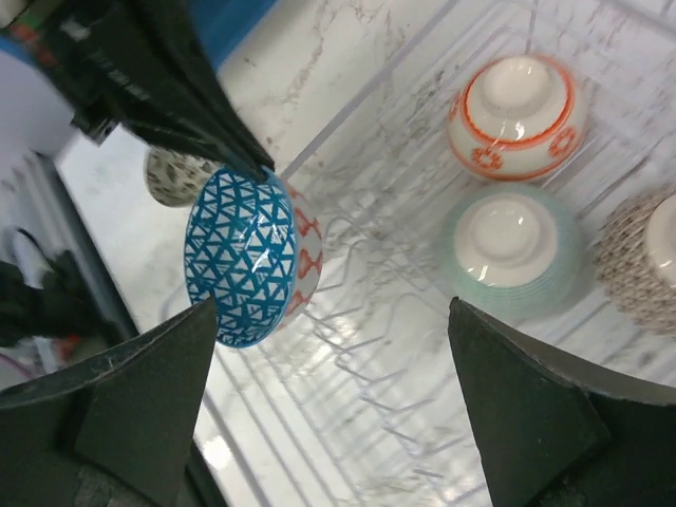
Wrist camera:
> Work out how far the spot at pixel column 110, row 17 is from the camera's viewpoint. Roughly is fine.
16 centimeters
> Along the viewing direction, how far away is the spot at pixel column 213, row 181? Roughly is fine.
28 centimeters
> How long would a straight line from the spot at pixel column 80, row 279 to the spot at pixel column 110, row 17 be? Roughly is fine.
51 centimeters
